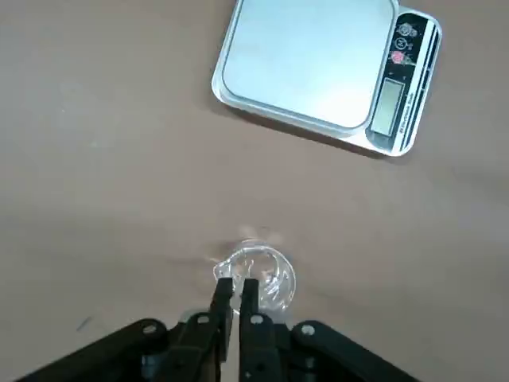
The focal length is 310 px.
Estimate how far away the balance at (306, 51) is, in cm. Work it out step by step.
Physical size ≈ 20.0 cm
Opposite edges: (228, 27), (428, 89)
Size in the image = √((428 − 228)² + (89 − 27)²) = 209 px
Depth = focal length × physical size / size in the image = 310 × 20.0 / 209 = 29.7 cm
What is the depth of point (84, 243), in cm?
29.6
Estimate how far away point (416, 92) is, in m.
0.298
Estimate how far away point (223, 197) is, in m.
0.305
